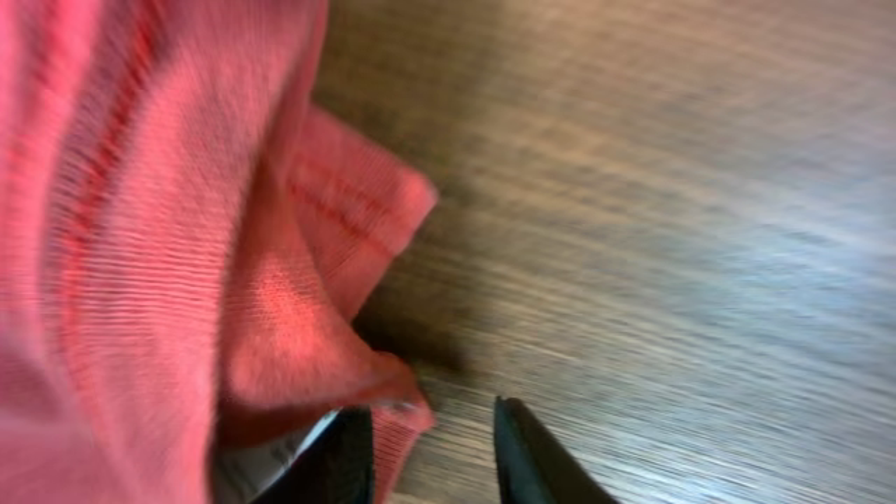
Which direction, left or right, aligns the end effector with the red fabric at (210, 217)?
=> The answer is left.
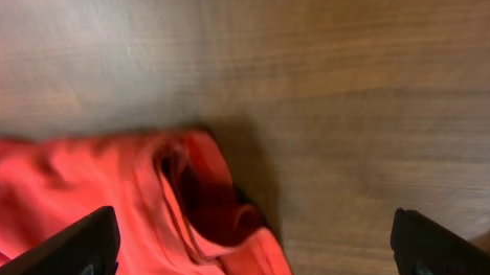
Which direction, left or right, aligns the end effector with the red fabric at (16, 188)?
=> The answer is left.
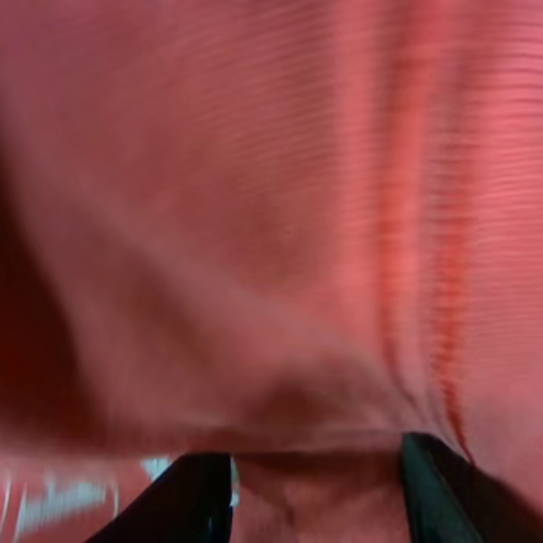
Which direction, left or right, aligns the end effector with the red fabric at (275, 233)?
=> The answer is left.
